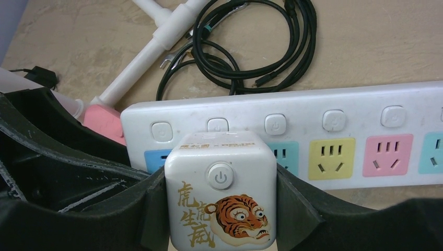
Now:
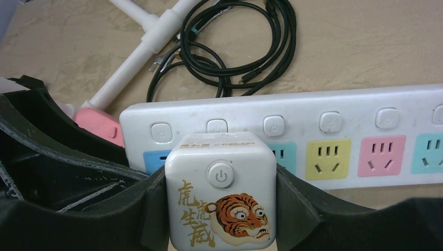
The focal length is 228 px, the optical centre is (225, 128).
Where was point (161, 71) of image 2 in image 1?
[172, 69]
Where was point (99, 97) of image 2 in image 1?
[108, 93]
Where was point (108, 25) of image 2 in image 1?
[120, 17]
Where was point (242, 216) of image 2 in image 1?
moved
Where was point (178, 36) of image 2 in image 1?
[191, 33]
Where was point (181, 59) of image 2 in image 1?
[192, 58]
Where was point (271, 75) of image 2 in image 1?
[287, 80]
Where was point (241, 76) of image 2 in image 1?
[254, 80]
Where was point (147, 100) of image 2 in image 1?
[157, 98]
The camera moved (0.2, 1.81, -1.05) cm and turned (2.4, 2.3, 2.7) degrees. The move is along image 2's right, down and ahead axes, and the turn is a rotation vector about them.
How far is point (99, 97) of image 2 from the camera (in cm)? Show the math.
In image 1: (108, 93)
Lens distortion: small
Without the rotation = (108, 93) rotated by (-2.4, -2.3, -2.7) degrees = (95, 108)
Parallax in y = 108 - 97 = 11 px
Pixels from centre = 108 - 128 = -20 px
Depth = (focal length * move down - pixels from centre * move ahead) / parallax = (228 * 1.81 - (-20) * (-1.05)) / 11 = (412.68 - 21) / 11 = 391.68 / 11 = 35.6 cm
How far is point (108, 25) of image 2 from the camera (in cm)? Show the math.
In image 1: (120, 17)
Lens distortion: small
Without the rotation = (120, 17) rotated by (-2.4, -2.3, -2.7) degrees = (106, 32)
Parallax in y = 32 - 25 = 7 px, too small to triangulate
Depth by eye: about 44.4 cm
